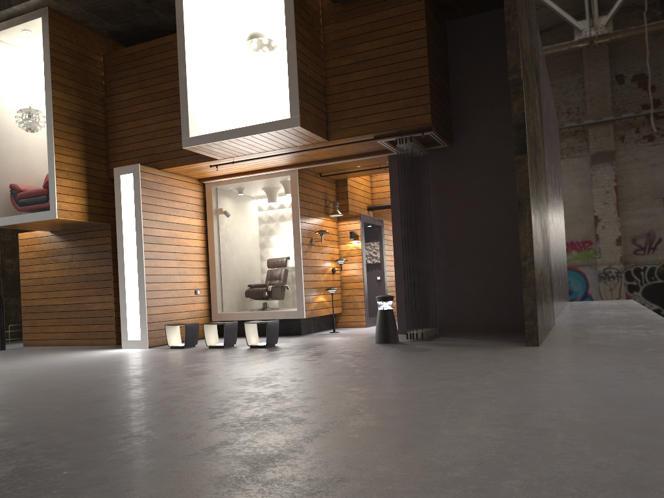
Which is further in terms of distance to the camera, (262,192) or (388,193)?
(388,193)

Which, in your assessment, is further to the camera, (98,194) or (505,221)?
(98,194)

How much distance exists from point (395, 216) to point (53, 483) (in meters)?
7.73

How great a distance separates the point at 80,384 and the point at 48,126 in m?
5.57

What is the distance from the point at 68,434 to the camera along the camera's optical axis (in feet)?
11.9

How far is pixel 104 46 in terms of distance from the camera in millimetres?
10613

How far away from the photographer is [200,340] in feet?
35.2

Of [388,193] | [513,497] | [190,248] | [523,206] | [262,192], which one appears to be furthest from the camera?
[388,193]

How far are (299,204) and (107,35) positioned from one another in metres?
4.81

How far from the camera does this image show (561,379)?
4612 millimetres

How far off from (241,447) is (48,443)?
1242mm

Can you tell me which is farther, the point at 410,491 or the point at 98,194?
the point at 98,194

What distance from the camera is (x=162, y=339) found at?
986cm

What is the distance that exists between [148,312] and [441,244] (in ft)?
16.4

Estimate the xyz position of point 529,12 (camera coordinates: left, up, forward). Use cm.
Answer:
(-294, 395, 856)

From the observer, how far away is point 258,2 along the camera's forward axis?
9.52 metres

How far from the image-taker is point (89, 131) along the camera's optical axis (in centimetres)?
1016

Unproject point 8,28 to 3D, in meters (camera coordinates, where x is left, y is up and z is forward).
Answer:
(5.58, 4.30, 9.90)

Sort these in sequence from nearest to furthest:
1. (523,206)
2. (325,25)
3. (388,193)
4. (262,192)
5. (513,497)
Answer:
1. (513,497)
2. (523,206)
3. (325,25)
4. (262,192)
5. (388,193)

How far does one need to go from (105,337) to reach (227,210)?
11.0 ft

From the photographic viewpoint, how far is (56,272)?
1108 centimetres

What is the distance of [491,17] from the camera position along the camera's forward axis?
9.07 meters

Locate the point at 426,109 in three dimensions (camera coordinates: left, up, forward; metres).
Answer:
(-1.33, 2.36, 8.07)
